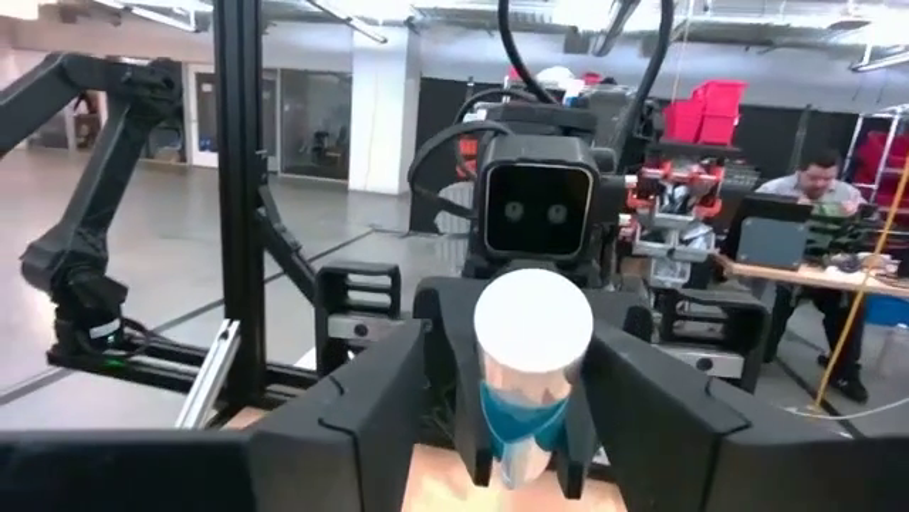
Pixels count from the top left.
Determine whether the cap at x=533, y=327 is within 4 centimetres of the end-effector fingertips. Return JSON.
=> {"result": true}
